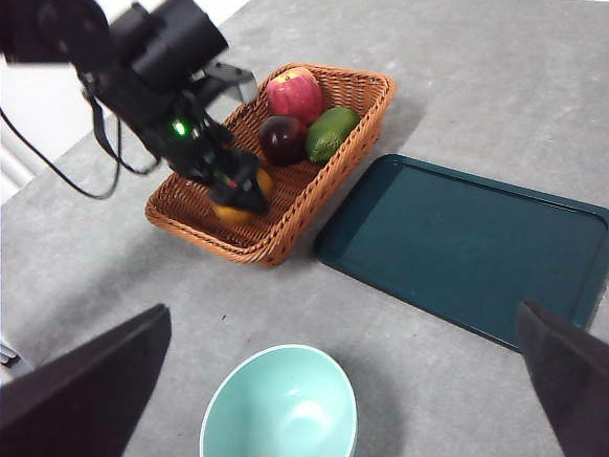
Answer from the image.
Please check if the fingers are aligned to the dark purple fruit located at (282, 137) within 3.9 cm. No.
From the end effector's own viewpoint, up or down to point at the bowl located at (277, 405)? Tell me briefly. Looks like down.
Is the gripper currently to the right of the plate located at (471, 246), so that it must move left? No.
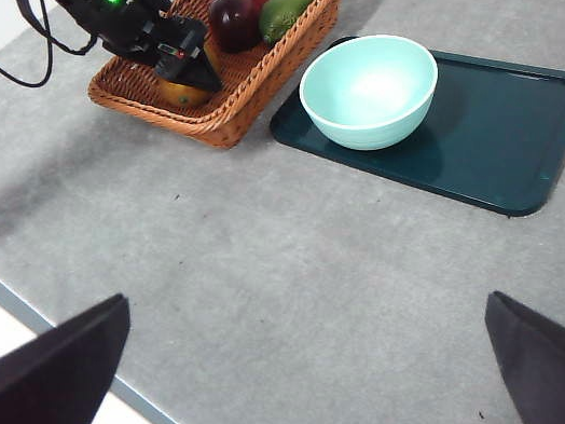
Is the gripper currently to the right of the plate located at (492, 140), so that it must move left? No.
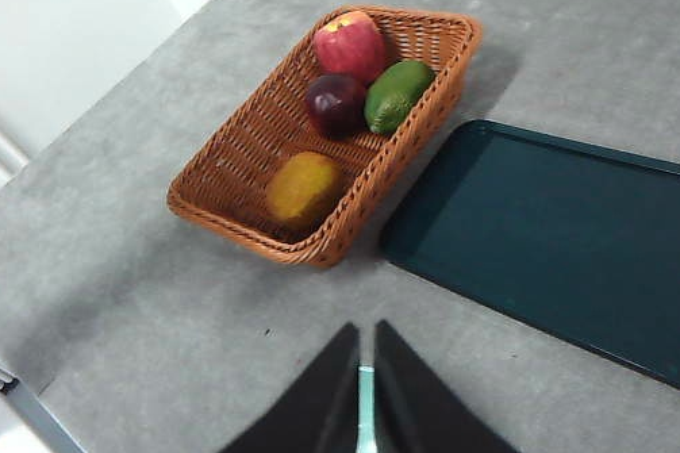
Is the gripper currently to the right of the dark tray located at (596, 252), so that it must move left? No.
